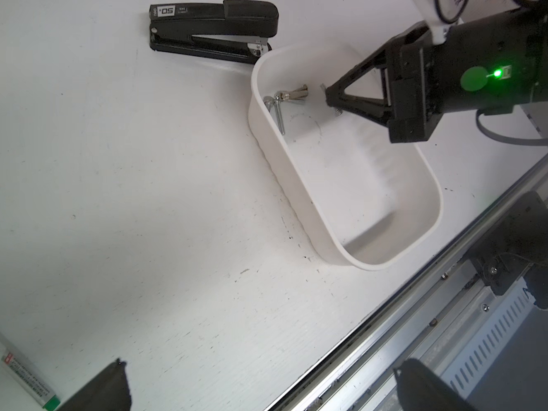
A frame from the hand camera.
Tip to tip, the black stapler measures about fourteen centimetres.
The photo places the black stapler at a depth of thirty-two centimetres.
